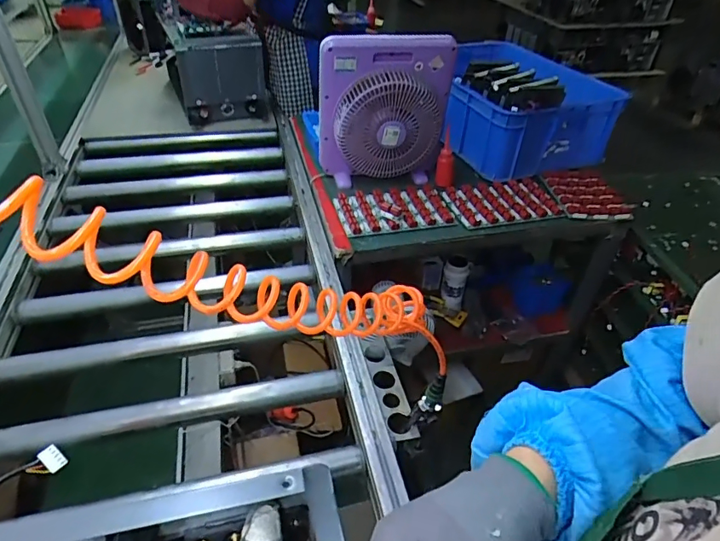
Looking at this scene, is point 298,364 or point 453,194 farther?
point 298,364

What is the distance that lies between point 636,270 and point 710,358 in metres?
1.209

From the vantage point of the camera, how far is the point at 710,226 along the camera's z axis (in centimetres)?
124.2

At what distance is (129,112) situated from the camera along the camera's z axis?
1.666 m

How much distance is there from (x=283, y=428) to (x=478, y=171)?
84.2 centimetres

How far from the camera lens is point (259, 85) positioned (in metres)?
1.543

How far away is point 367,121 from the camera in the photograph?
109.9 centimetres

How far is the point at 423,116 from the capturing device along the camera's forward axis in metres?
1.112

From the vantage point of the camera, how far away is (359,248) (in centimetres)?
103.7

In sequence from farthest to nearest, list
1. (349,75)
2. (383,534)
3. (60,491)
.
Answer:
1. (60,491)
2. (349,75)
3. (383,534)

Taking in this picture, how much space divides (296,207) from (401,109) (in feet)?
1.188

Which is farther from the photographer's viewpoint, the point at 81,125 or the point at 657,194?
the point at 81,125

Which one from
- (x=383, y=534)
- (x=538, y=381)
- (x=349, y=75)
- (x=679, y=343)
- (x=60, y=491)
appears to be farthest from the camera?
(x=538, y=381)

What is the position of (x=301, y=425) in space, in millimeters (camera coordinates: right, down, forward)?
(-149, 391, 1199)

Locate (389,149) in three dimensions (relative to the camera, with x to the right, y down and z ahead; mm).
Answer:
(73, -295, 1159)

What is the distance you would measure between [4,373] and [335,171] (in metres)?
0.807

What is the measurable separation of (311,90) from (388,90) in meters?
0.607

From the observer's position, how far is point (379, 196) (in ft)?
3.772

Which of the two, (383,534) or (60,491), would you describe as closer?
(383,534)

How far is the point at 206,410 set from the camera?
0.773m

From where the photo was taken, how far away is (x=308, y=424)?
3.961ft

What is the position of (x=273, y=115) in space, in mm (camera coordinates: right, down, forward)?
(-289, -519, 1591)

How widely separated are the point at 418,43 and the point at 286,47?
66.1 centimetres
